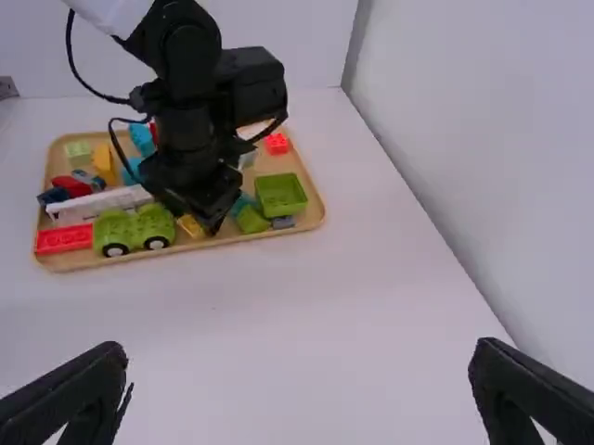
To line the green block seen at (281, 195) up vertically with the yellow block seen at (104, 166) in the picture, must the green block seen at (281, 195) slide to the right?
No
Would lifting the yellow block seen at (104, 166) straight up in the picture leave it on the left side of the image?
Yes
